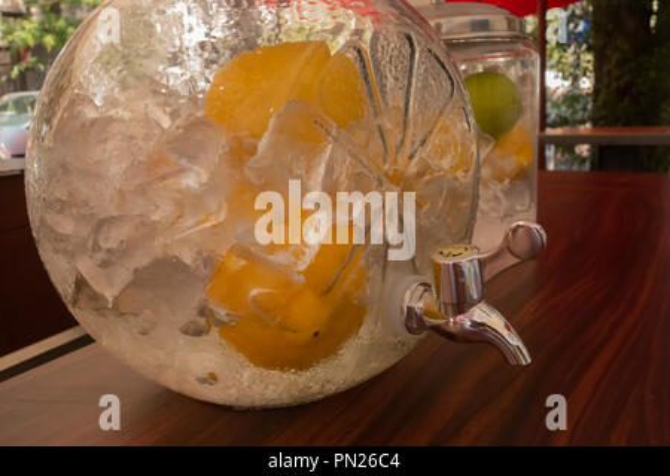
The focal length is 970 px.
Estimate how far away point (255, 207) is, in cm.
47.3
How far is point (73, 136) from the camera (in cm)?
50.3
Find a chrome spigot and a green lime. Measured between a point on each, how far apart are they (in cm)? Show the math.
Chrome spigot: at (468, 292), depth ≈ 46.8 cm
Green lime: at (495, 101), depth ≈ 79.0 cm
Offset in the image plane ≈ 15.2 cm
Depth offset = 79.0 − 46.8 = 32.2 cm
Distance = √(offset in the image plane² + depth offset²) = √(15.2² + 32.2²) = 35.6 cm
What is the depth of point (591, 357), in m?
0.598
